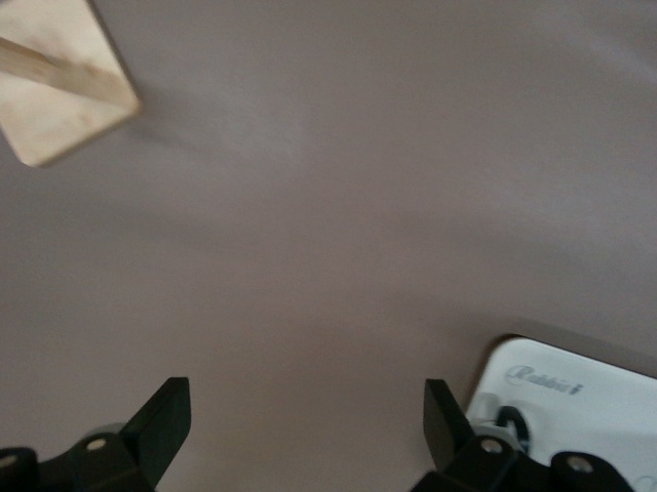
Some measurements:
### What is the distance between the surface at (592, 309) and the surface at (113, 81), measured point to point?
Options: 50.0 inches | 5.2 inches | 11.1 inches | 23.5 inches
23.5 inches

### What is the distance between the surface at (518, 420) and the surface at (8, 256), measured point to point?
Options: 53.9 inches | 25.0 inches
25.0 inches

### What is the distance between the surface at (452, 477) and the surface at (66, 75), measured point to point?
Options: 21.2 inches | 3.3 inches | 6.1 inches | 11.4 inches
21.2 inches

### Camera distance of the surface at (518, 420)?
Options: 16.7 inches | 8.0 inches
16.7 inches

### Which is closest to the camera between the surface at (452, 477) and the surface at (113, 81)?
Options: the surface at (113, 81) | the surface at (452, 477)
the surface at (452, 477)

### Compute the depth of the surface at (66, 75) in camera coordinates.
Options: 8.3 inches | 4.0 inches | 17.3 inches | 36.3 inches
17.3 inches

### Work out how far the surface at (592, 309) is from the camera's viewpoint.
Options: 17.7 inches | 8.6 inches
17.7 inches

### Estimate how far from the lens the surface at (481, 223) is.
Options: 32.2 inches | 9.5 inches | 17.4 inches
17.4 inches

